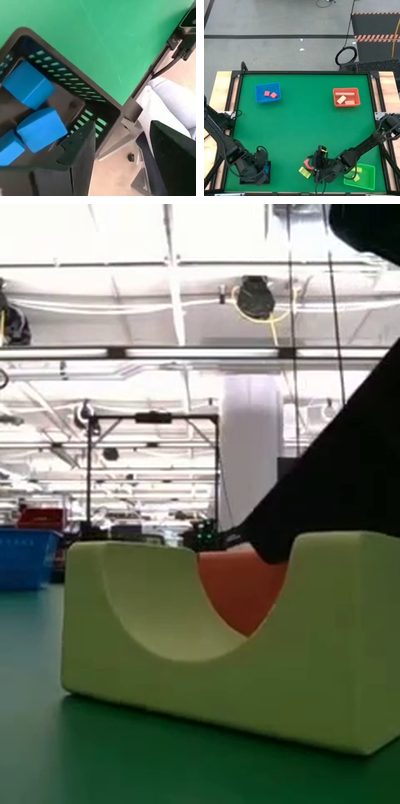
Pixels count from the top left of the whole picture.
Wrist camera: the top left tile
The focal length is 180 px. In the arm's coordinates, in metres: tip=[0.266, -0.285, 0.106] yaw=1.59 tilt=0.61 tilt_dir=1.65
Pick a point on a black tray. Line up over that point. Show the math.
Black tray: at (92, 106)
Going straight down, the gripper lands at: (61, 93)
Error right in the image ≈ 0.027 m
Error up in the image ≈ -0.014 m
Image right, in the arm's axes = (cos(yaw), sin(yaw)) = (cos(1.59), sin(1.59)) = (-0.019, 1.000)
Image up, in the arm's axes = (-sin(yaw), cos(yaw)) = (-1.000, -0.019)
Move = error right × image right + error up × image up = 0.027 × (-0.019, 1.000) + (-0.014) × (-1.000, -0.019) = (0.013, 0.027) m
Target = tip + move = (0.266, -0.285) + (0.013, 0.027) = (0.279, -0.258) m
Length of the move = √(0.013² + 0.027²) = 0.030 m
Lined up already (within 0.02 m)? 0.030 ≥ 0.02, so no
